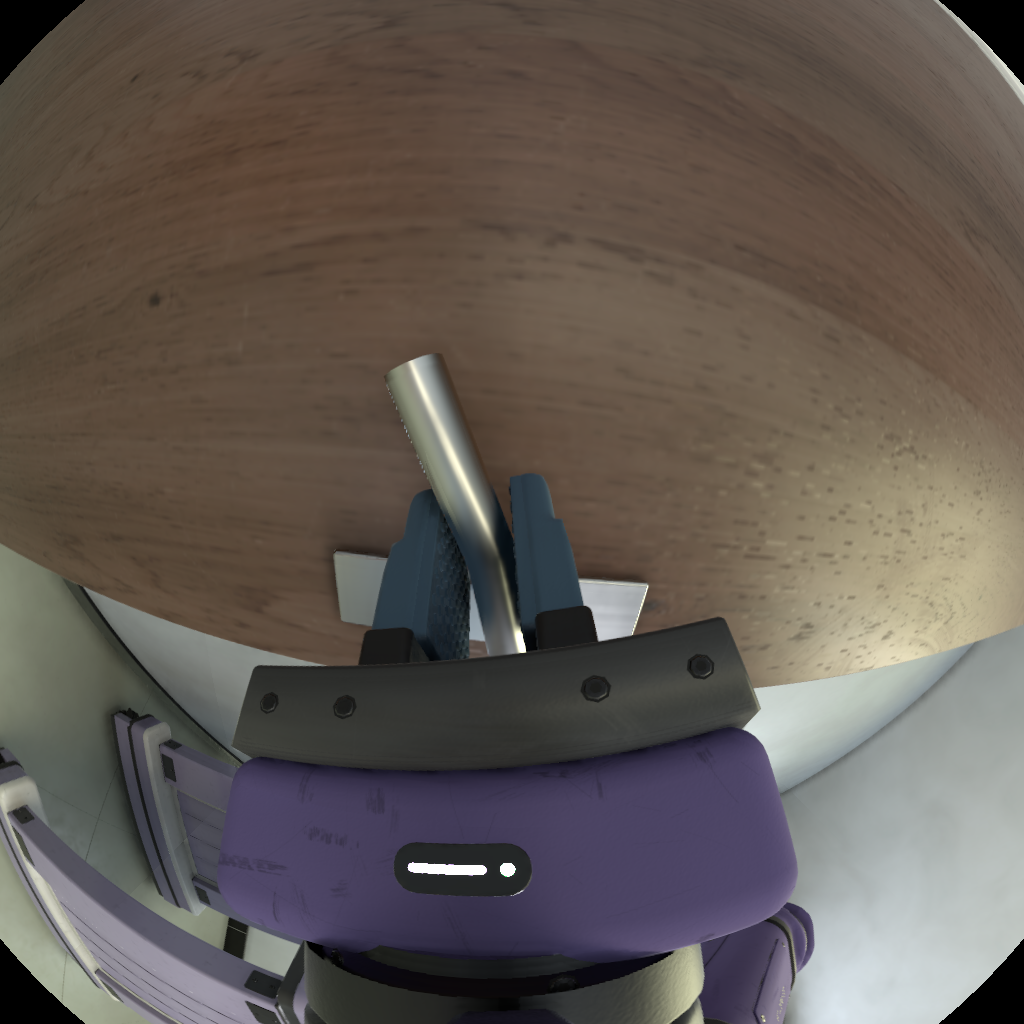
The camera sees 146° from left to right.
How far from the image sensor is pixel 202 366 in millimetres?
143

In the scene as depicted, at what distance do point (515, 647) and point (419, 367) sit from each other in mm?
84

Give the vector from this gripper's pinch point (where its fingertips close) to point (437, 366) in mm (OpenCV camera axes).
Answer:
(-11, -41, -36)

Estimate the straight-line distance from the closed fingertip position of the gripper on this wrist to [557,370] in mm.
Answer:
68

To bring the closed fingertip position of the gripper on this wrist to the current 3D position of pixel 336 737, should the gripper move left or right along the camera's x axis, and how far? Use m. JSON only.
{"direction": "left", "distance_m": 0.022}

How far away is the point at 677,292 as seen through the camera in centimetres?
13.6

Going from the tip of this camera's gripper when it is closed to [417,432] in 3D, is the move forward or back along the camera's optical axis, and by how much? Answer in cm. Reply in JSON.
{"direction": "back", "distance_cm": 3.4}

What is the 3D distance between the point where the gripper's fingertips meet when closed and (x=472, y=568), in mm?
25

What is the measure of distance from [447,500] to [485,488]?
0.034ft

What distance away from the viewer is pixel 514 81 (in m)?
0.099

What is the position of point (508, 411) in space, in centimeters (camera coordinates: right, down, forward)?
(-0.1, -4.0, 15.5)

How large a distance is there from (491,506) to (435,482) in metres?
0.016

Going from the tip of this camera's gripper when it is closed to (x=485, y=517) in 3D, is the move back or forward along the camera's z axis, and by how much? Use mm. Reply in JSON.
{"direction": "back", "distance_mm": 28}

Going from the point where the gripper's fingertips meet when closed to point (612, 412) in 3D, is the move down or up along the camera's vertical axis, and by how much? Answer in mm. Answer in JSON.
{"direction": "up", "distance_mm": 45}

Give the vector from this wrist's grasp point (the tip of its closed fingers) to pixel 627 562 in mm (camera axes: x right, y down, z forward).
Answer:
(61, 19, 49)

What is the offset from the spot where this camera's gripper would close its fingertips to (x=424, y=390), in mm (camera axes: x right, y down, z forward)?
(-14, -35, -37)

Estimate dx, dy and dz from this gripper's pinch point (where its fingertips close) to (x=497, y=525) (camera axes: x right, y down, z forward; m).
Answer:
(0.004, -0.001, -0.025)

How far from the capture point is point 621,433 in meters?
0.158

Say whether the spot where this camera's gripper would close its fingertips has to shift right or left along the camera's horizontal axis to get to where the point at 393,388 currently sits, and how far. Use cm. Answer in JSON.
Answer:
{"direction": "left", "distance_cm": 2.2}

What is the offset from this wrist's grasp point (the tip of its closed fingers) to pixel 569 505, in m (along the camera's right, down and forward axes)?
(0.032, -0.008, 0.039)
